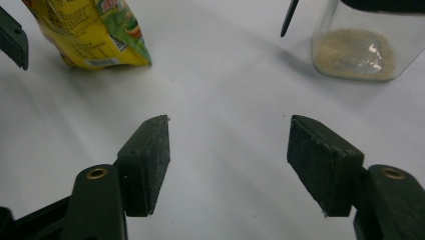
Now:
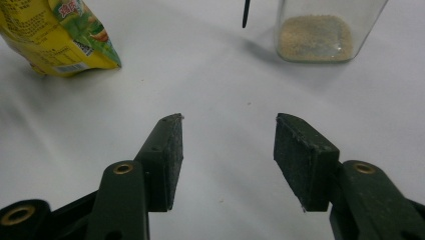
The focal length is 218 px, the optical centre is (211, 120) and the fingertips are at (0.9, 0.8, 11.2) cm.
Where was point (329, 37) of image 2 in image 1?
[370, 54]
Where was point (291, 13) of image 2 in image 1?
[331, 26]
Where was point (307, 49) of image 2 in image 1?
[346, 65]
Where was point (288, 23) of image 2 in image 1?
[327, 36]
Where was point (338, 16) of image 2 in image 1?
[379, 33]
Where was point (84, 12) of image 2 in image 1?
[123, 8]
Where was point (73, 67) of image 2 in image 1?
[105, 62]
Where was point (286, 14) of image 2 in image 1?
[327, 27]
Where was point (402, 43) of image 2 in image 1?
out of view
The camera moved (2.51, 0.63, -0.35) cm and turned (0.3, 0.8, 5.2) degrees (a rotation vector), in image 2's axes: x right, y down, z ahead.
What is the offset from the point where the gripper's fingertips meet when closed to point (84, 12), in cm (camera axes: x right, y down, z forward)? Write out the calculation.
In image 1: (123, 8)
Lens distortion: small
With the camera's turn undone = (123, 8) rotated by (-0.3, -0.8, -5.2) degrees = (110, 17)
Parallax in x = 110 - 84 = 26 px
Pixels from centre = 110 - 211 = -101 px
Depth = (focal length × move right - pixels from centre × move ahead) / parallax = (218 × 2.51 - (-101) × (-0.35)) / 26 = (547.18 - 35.35) / 26 = 511.83 / 26 = 19.7 cm
Right of the camera ≈ -11.6 cm
Down from the camera ≈ -9.9 cm
From the fingertips = (right, down, depth) - fingertips = (-11.6, -9.9, 19.7) - (0.9, 0.8, 11.2) = (-12.5, -10.7, 8.5) cm
Is that point where the fingertips would close? no
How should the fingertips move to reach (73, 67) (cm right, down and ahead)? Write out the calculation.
In image 1: (105, 62)
Lens distortion: small
With the camera's turn undone = (105, 62) rotated by (-0.3, -0.8, -5.2) degrees = (97, 73)
Parallax in x = 97 - 73 = 24 px
Pixels from centre = 97 - 211 = -114 px
Depth = (focal length × move right - pixels from centre × move ahead) / parallax = (218 × 2.51 - (-114) × (-0.35)) / 24 = (547.18 - 39.9) / 24 = 507.28 / 24 = 21.1 cm
Right of the camera ≈ -13.5 cm
Down from the camera ≈ -5.2 cm
From the fingertips = (right, down, depth) - fingertips = (-13.5, -5.2, 21.1) - (0.9, 0.8, 11.2) = (-14.4, -6.0, 9.9) cm
Is that point where the fingertips would close? no
